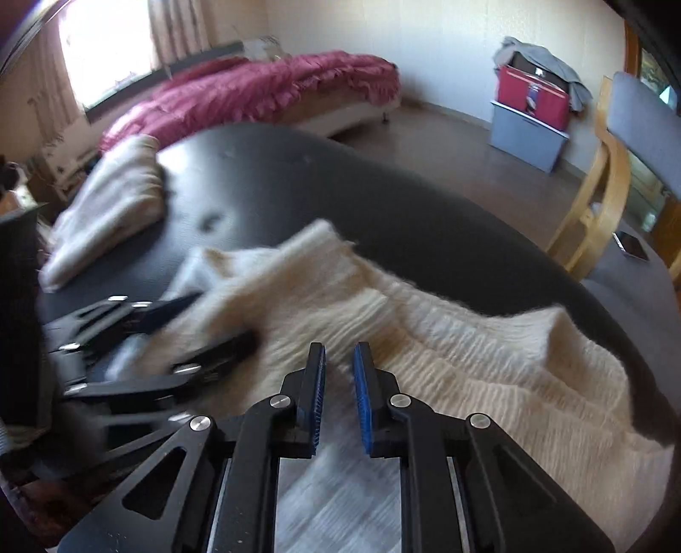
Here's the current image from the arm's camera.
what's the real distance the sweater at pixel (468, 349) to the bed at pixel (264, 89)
111 cm
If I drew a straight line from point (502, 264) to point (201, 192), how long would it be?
33 cm
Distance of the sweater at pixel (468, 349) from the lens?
11 cm
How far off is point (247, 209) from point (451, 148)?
160 cm
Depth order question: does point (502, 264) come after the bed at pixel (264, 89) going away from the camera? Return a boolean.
false
